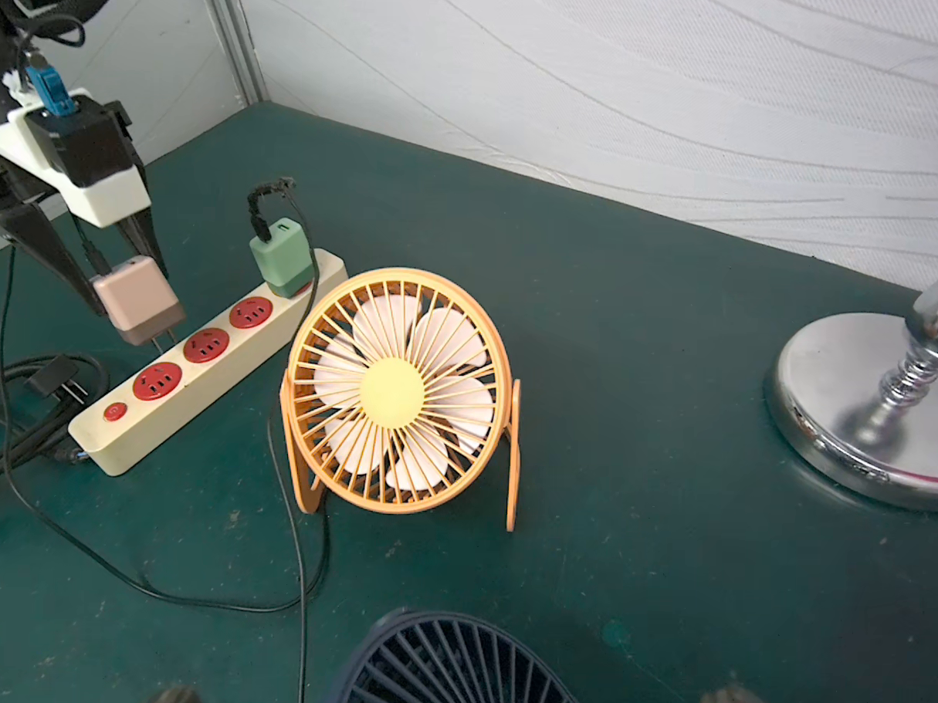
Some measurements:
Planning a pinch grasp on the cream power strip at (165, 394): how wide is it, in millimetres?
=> I'd estimate 53 millimetres.
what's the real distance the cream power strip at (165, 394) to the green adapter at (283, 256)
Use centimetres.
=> 14.2 centimetres
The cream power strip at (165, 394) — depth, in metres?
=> It's roughly 0.403 metres from the lens.
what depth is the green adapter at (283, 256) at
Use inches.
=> Approximately 17.2 inches.
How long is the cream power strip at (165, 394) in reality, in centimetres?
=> My estimate is 19.5 centimetres.
